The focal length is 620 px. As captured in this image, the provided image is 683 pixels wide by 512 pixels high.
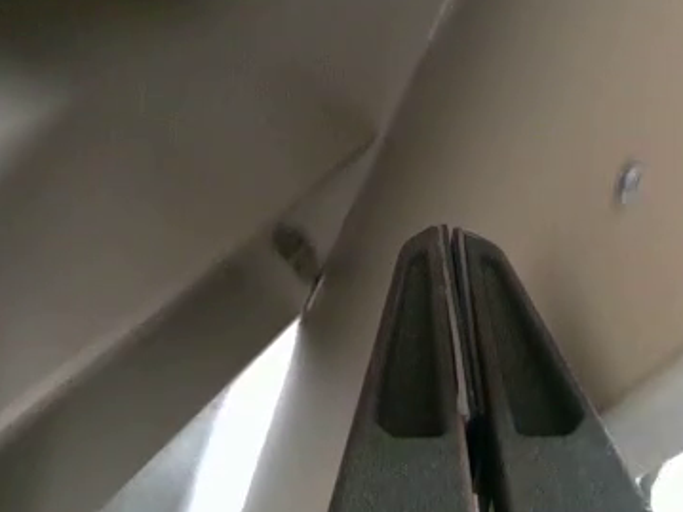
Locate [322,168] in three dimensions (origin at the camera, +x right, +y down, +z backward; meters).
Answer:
(-0.013, -0.063, -0.454)

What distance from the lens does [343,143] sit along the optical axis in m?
0.479

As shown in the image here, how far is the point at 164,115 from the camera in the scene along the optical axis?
0.435 meters

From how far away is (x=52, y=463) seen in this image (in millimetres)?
534

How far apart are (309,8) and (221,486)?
485 mm

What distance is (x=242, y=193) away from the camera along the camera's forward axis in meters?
0.414

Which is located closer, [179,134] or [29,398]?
[29,398]

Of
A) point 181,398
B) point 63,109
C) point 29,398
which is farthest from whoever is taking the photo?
point 181,398

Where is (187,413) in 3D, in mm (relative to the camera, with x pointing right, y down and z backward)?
(-143, 148, -593)

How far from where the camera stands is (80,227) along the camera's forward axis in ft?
1.179

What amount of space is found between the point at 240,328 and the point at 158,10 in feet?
1.021

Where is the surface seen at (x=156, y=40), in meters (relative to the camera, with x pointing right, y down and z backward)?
(-0.135, -0.158, -0.479)

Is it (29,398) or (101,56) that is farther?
(101,56)

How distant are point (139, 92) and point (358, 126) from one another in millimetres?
160

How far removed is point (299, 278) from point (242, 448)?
0.711 ft

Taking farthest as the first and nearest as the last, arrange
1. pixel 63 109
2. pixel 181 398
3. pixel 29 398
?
pixel 181 398, pixel 63 109, pixel 29 398

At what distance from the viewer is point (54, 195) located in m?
0.368

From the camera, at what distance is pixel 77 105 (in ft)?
1.369

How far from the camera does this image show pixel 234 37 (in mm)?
507

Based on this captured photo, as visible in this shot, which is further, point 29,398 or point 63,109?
point 63,109

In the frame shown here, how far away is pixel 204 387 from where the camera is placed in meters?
0.613

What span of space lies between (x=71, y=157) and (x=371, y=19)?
0.726 feet

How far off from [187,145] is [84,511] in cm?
31.7
